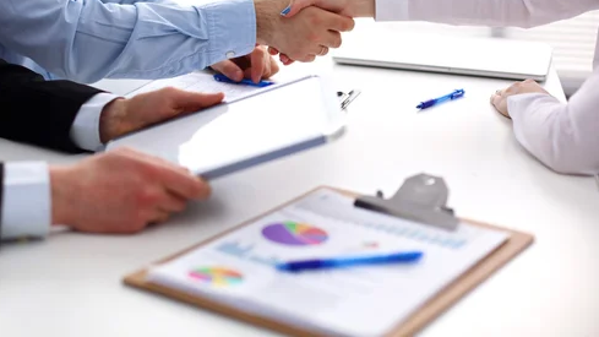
Can u tell how long the blue ballpoint pen at [350, 261] is
Tell me briefly.
Looks like 0.4 feet.

What would a ruler say the metal clip on clipboard at [415, 202] is, lengthwise? Tell me briefly.
0.3 feet or so.

How far does the camera sit from the shirt sleeve at [45, 1]? Tell me briefly.
Maybe 6.2 feet.

I'd like the distance from the camera to the blue ballpoint pen at [350, 261]. Tell me briefly.
Maybe 4.1 feet.

